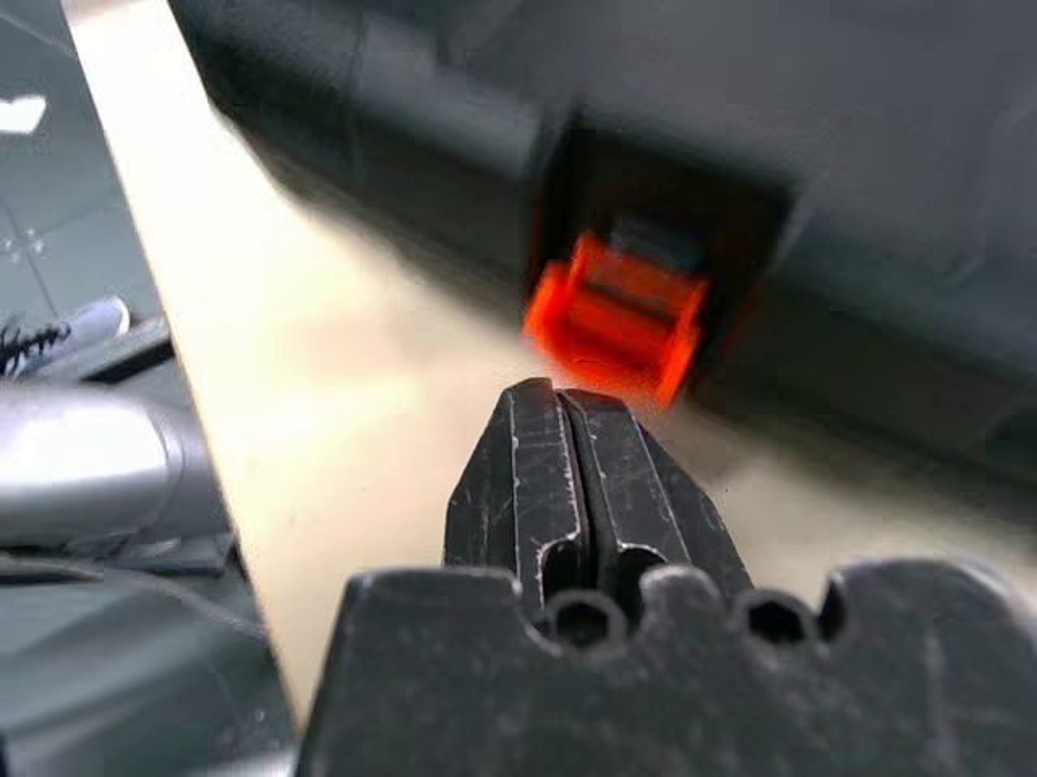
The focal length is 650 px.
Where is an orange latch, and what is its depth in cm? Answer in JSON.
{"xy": [613, 316], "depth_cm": 11.2}
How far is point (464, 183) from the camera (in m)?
0.11
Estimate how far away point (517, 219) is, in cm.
10.7
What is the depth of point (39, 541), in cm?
31.7
